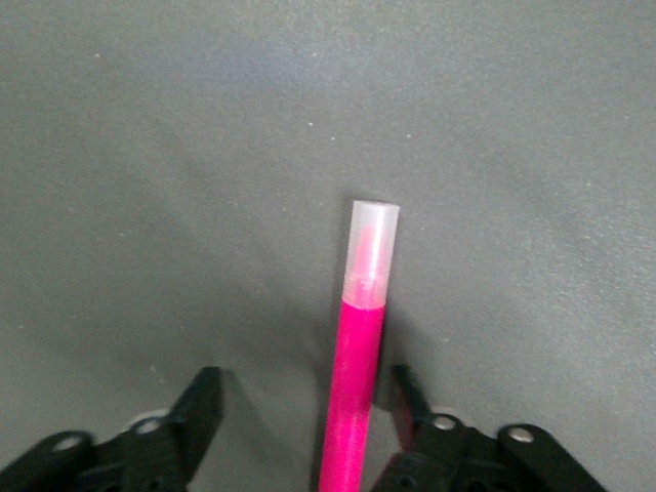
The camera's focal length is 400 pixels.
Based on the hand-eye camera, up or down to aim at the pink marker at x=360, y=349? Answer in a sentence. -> It's up.
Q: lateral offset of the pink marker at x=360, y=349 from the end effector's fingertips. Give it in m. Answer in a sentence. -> It comes to 0.021 meters right.
